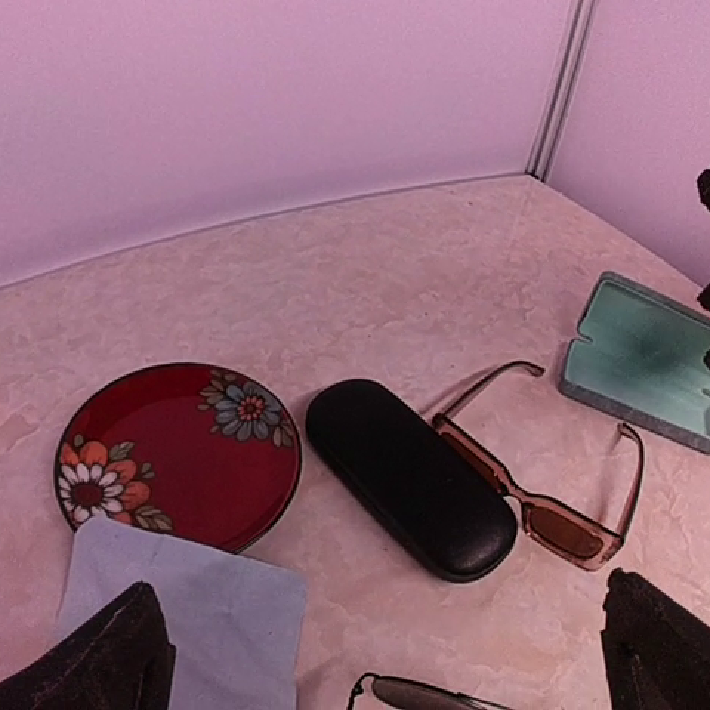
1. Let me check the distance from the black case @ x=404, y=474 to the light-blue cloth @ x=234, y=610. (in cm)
12.7 cm
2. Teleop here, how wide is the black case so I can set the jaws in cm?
6.2 cm
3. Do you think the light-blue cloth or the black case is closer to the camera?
the light-blue cloth
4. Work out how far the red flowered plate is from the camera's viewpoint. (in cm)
32.0 cm
